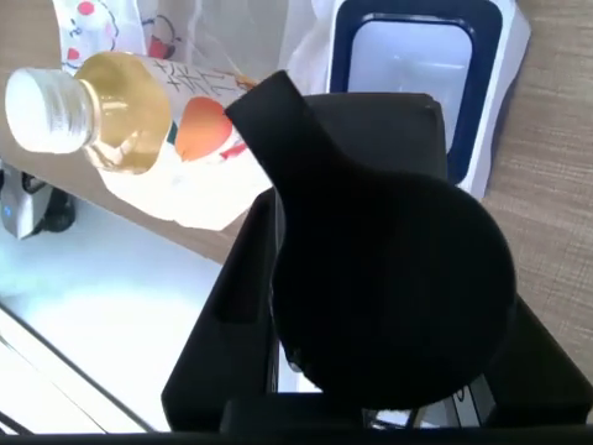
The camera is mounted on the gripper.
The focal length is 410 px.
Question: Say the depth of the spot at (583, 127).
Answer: 22 cm

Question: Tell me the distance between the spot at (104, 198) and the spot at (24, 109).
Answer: 29 cm

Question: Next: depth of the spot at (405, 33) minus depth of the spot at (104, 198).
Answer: -27 cm

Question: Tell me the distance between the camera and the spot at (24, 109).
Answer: 19 cm

